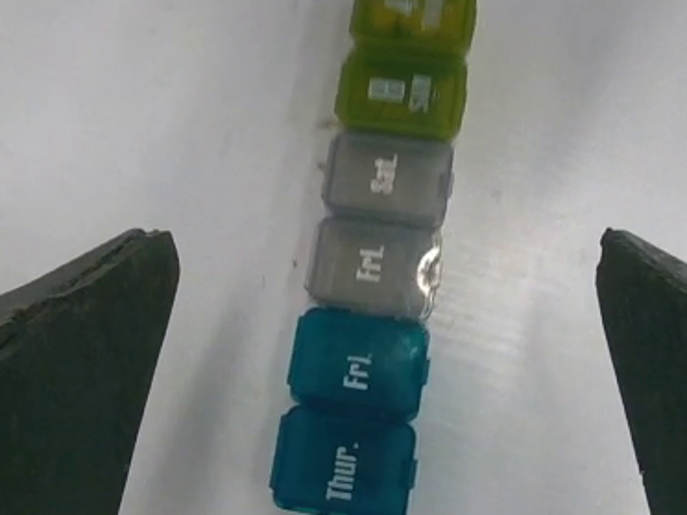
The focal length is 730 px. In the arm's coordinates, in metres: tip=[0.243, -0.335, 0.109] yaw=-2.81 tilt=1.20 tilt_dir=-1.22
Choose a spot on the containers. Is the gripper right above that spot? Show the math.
Containers: at (381, 246)
Spot straight below the gripper: (398, 297)
Offset right in the picture: about -0.005 m
Offset up in the picture: about 0.016 m
Picture right, in the arm's axes = (cos(yaw), sin(yaw)) = (cos(-2.81), sin(-2.81)) = (-0.946, -0.326)
Picture up, in the arm's axes = (-sin(yaw), cos(yaw)) = (0.326, -0.946)
Move = offset right * picture right + offset up * picture up = -0.005 * (-0.946, -0.326) + 0.016 * (0.326, -0.946) = (0.010, -0.014) m
Goal = tip + move = (0.243, -0.335) + (0.010, -0.014) = (0.253, -0.349) m
Distance to move = sqrt(0.010^2 + (-0.014)^2) = 0.017 m
Lined up (within 0.02 m)? 0.017 < 0.02, so yes
